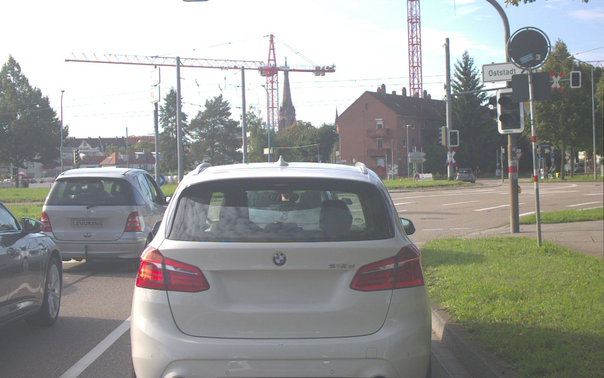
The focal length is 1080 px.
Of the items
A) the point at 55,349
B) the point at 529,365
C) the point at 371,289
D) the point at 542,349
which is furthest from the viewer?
the point at 55,349

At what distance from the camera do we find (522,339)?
27.7 ft

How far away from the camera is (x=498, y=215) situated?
103 feet

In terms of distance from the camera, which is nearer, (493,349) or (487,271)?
(493,349)

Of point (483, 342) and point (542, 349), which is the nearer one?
point (542, 349)

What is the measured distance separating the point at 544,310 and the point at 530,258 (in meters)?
5.81

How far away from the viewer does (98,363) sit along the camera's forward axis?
8.59 m

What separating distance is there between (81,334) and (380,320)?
489 cm

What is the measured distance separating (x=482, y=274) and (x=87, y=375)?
6.41 metres

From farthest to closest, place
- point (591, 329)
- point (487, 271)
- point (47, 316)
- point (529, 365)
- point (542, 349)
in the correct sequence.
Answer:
point (487, 271) → point (47, 316) → point (591, 329) → point (542, 349) → point (529, 365)

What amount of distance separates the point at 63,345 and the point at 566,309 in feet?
15.1

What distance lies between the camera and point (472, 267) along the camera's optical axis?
14.4 m

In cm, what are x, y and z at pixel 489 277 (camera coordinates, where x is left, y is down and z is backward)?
(-227, 110, -1289)

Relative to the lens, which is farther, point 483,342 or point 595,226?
point 595,226

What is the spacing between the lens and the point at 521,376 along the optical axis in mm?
7194

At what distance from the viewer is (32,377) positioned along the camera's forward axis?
26.1 feet

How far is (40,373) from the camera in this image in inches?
321

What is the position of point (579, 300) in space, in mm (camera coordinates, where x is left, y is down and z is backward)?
(-2735, 1121, -10532)

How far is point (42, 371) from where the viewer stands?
8.23 metres

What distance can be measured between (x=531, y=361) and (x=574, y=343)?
68 cm

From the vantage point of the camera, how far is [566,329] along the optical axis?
883cm

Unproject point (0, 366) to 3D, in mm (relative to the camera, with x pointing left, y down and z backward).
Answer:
(2361, 1420, -8488)

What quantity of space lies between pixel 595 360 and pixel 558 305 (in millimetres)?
2834
